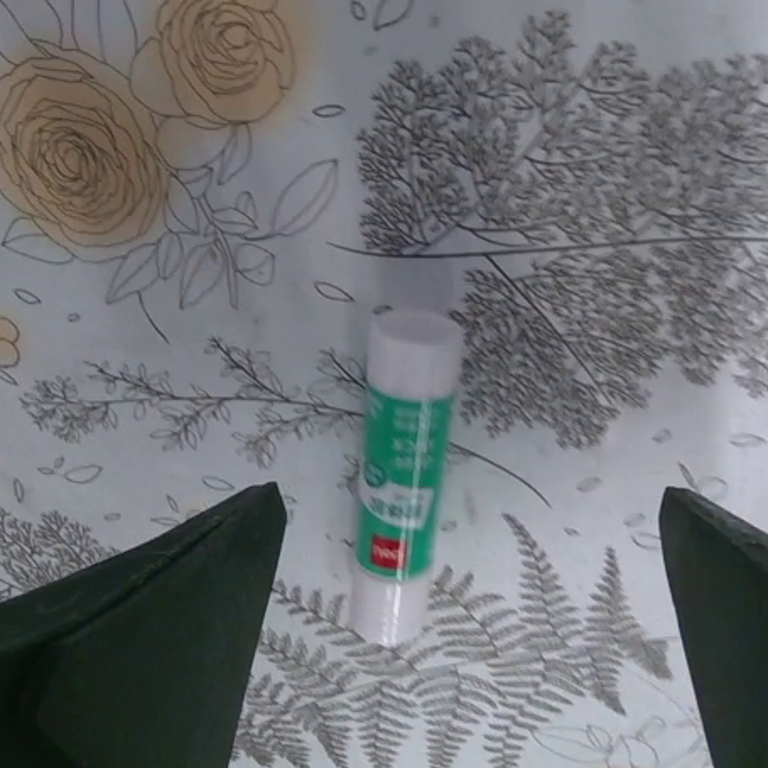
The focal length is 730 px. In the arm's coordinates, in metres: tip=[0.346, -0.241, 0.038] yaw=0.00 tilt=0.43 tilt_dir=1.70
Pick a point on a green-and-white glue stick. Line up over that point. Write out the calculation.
Green-and-white glue stick: pixel (409, 475)
Spot straight below the gripper: (475, 440)
Offset right in the image ≈ -0.013 m
Offset up in the image ≈ 0.001 m
Image right, in the arm's axes = (cos(yaw), sin(yaw)) = (cos(0.00), sin(0.00)) = (1.000, 0.000)
Image up, in the arm's axes = (-sin(yaw), cos(yaw)) = (0.000, 1.000)
Move = offset right · image right + offset up · image up = -0.013 · (1.000, 0.000) + 0.001 · (0.000, 1.000) = (-0.013, 0.001) m
Goal = tip + move = (0.346, -0.241) + (-0.013, 0.001) = (0.333, -0.240) m
Length of the move = √((-0.013)² + 0.001²) = 0.013 m
Already lined up (within 0.02 m)? 0.013 < 0.02, so yes
